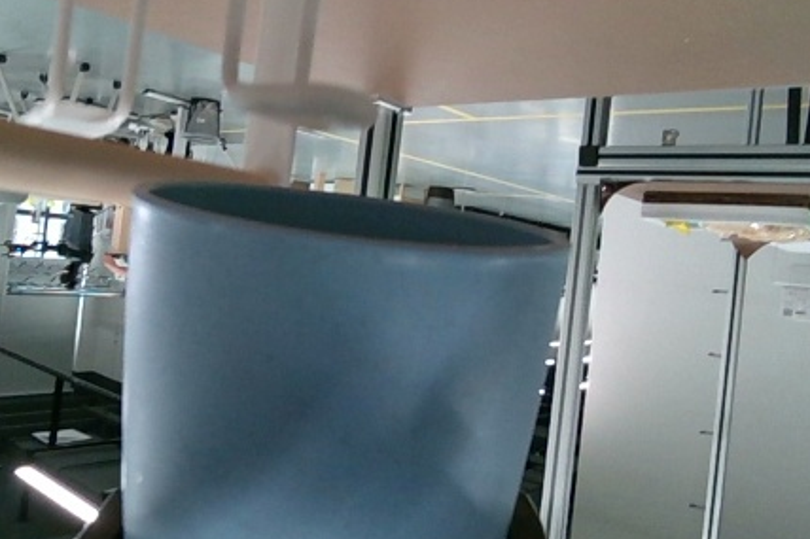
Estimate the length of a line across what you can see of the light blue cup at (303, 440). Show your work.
Physical span ≈ 6.4 cm
Opposite edges: (123, 427), (525, 458)
Apparent span = √((525 - 123)² + (458 - 427)²) = 403 px
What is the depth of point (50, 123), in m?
0.179
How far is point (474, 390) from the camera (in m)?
0.101
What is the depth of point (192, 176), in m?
0.174
